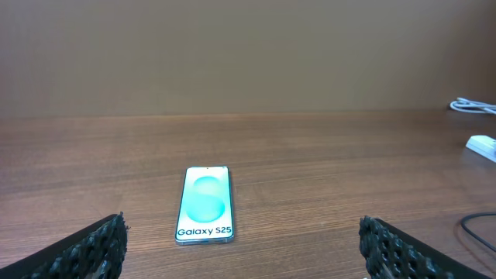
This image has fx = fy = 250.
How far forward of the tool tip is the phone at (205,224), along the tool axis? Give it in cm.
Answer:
16.1 centimetres along the approach axis.
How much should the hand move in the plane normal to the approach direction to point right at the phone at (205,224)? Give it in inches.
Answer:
It's 2.0 inches left and 6.2 inches down.
